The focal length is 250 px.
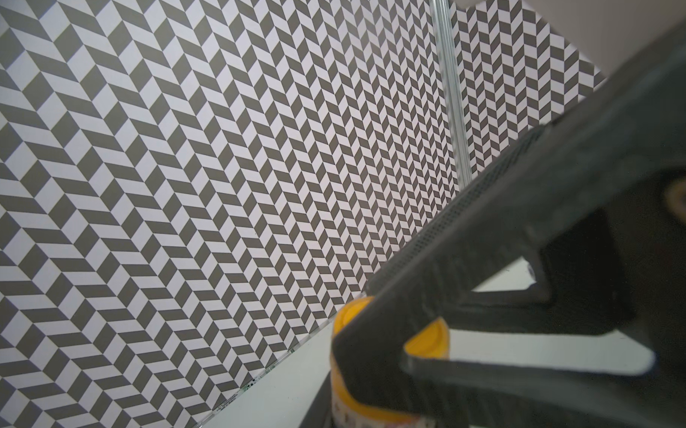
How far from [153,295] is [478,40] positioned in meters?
0.801

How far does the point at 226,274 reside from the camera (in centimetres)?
44.7

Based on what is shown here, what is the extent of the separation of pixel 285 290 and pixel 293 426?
8.20 inches

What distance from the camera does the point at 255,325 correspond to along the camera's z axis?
47.8cm

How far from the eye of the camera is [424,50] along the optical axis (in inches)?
23.85

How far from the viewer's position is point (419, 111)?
62.1 centimetres

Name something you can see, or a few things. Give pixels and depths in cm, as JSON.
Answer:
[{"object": "small paint jar", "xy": [355, 421], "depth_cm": 6.2}]

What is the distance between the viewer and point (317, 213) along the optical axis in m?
0.513

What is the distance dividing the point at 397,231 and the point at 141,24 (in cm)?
54.8

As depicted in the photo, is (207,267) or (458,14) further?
(458,14)

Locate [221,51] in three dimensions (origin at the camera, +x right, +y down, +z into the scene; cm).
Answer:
(-17.7, -22.6, 41.5)

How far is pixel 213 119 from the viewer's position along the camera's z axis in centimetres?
41.8

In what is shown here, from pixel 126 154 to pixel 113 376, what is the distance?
0.979 feet

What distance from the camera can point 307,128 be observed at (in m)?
0.487

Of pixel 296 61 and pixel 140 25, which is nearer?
pixel 140 25

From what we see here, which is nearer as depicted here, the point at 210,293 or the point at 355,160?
the point at 210,293

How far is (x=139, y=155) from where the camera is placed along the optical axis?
382 millimetres

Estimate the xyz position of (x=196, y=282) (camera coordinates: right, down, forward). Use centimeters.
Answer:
(-23.3, 10.7, 42.7)
